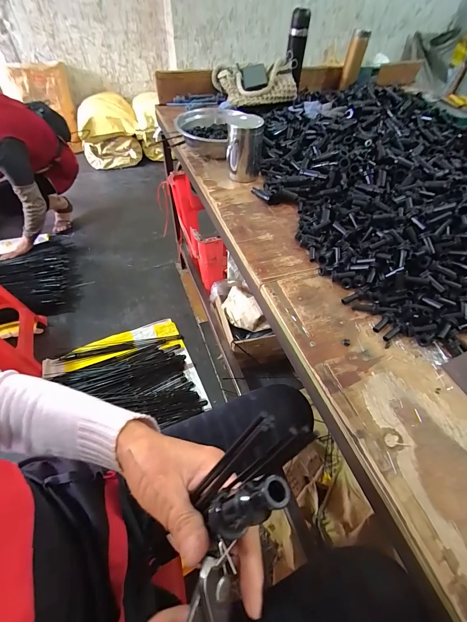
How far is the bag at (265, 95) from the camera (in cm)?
94.0
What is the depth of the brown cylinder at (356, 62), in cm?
106.1
